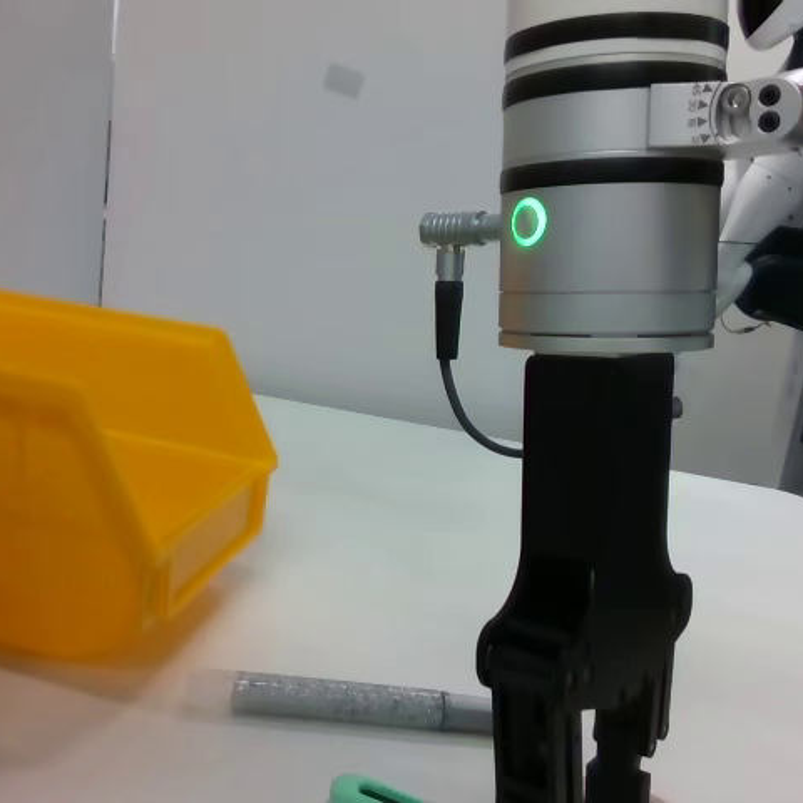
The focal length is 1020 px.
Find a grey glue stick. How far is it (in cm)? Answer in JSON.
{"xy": [360, 703], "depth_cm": 38.7}
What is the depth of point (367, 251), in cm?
85.0
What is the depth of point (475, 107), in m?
0.805
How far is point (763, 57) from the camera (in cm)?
214.5
